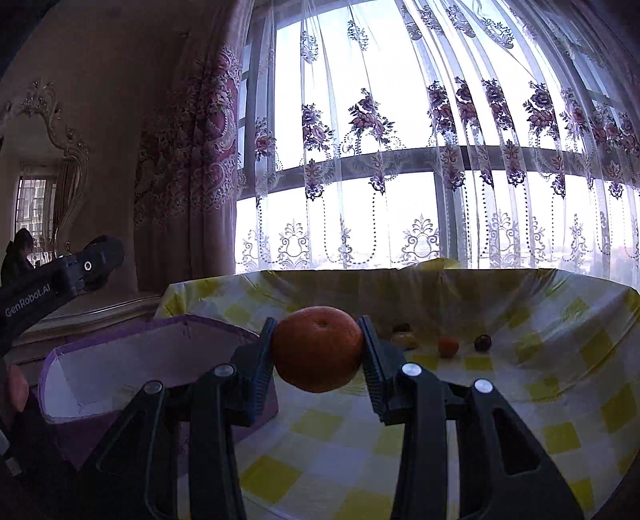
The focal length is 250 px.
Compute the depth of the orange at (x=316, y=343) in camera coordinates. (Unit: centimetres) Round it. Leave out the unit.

9

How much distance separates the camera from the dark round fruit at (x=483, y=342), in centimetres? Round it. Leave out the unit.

42

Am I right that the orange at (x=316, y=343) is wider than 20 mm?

Yes.

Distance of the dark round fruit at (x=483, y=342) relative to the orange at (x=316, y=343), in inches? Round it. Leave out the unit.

19

